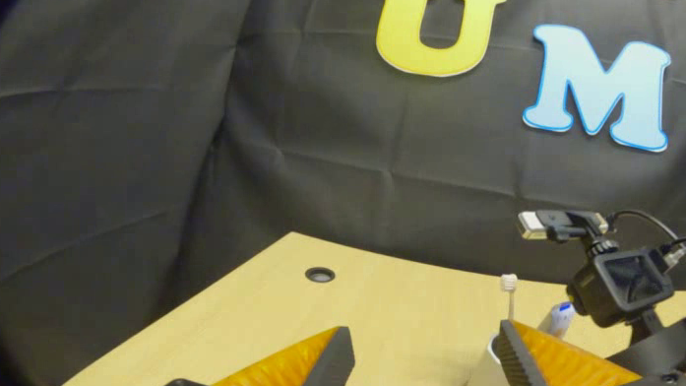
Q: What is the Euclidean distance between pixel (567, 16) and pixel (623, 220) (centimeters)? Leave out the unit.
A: 68.7
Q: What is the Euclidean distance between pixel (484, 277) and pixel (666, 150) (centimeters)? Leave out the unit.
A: 65.2
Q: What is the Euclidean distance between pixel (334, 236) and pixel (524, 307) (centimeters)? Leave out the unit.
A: 56.1
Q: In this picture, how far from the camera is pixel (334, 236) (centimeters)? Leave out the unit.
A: 91.6
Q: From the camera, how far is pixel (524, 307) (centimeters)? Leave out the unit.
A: 53.0
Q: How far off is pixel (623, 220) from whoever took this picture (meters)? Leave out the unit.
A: 0.584
